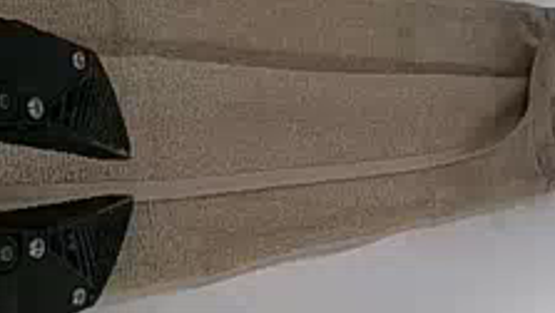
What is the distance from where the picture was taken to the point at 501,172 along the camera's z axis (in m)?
0.407

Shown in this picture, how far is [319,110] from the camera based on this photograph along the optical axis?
0.314 m

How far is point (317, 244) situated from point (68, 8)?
0.565ft

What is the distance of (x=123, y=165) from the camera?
245mm

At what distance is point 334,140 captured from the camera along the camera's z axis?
320mm

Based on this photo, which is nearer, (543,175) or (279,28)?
(279,28)

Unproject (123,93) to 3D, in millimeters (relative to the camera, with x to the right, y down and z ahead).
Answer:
(-68, -28, 248)

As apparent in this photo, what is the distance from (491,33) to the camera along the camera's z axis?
417mm

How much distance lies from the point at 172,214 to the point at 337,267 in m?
0.120

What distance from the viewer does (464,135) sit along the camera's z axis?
38.6 cm

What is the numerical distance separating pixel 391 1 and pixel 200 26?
0.145 meters

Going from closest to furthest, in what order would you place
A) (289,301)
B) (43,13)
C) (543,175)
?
(43,13), (289,301), (543,175)

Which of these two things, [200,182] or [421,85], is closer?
[200,182]

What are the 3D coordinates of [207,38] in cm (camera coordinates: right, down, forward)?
(-3.5, -6.0, 28.2)

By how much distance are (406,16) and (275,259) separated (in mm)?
192

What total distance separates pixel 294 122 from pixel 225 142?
0.047m

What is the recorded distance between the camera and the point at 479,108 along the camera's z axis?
1.293ft

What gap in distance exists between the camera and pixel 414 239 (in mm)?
371

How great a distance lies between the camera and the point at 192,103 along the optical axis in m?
0.268

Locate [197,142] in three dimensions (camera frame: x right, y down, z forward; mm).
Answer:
(-38, -6, 268)

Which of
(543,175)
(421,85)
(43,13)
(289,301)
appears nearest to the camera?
(43,13)

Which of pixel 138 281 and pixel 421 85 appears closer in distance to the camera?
pixel 138 281
